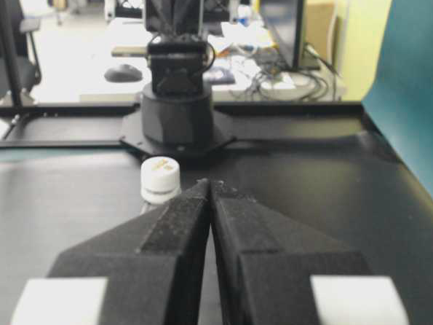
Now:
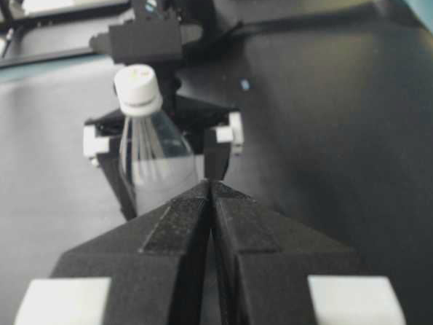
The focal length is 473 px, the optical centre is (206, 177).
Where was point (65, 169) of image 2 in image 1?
[48, 250]
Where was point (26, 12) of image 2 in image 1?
[35, 102]
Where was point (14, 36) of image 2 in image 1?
[19, 121]
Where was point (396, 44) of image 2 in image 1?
[376, 174]
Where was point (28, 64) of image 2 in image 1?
[28, 148]
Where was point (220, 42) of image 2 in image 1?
[214, 152]
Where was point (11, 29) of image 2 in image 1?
[17, 115]
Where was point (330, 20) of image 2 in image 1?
[317, 146]
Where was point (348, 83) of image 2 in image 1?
[331, 203]
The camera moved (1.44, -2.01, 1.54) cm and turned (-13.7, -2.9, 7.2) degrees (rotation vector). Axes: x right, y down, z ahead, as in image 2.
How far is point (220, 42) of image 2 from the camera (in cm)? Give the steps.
Match in image 1: (214, 152)
Lens distortion: small
Corrected for the turn = (214, 152) rotated by (13.7, 2.9, -7.2) degrees = (228, 33)
Shift in y = 33 - 42 = -9 px, too small to triangulate
Estimated depth ≈ 80.1 cm
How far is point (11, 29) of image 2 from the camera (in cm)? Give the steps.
Match in image 1: (17, 115)
Lens distortion: small
Corrected for the turn = (17, 115) rotated by (13.7, 2.9, -7.2) degrees = (21, 21)
Shift in x = 21 - 11 = 10 px
Pixels from centre = 21 - 206 = -185 px
Depth = (focal length * move right - pixels from centre * move ahead) / shift = (473 * 1.44 - (-185) * 1.54) / 10 = (681.12 - (-284.9)) / 10 = 966.02 / 10 = 96.6 cm
